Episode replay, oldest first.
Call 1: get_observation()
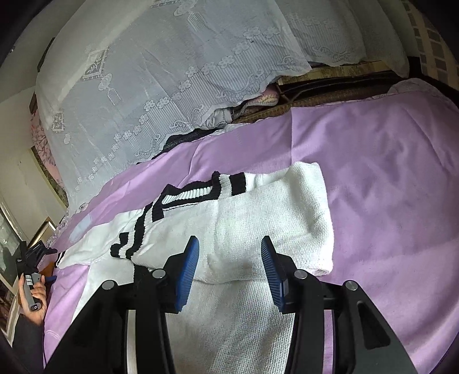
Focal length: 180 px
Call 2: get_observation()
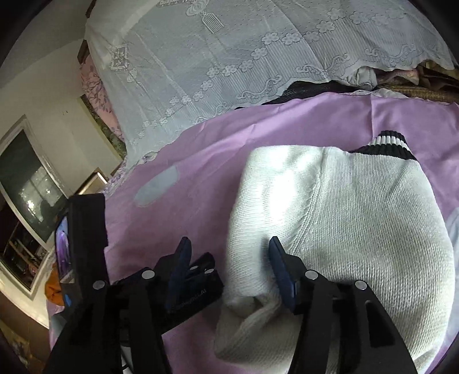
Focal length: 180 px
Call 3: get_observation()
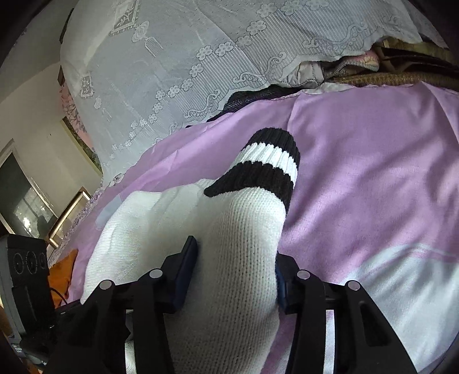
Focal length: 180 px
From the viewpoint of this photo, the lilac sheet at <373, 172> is 123 mm away.
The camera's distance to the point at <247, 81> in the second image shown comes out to 480 mm.
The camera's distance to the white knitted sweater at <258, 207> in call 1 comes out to 194 mm.
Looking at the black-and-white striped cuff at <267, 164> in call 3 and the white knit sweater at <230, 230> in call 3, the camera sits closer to the white knit sweater.
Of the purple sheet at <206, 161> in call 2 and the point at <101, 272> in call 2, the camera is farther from the purple sheet at <206, 161> in call 2.
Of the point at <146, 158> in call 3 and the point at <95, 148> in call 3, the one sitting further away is the point at <95, 148> in call 3.
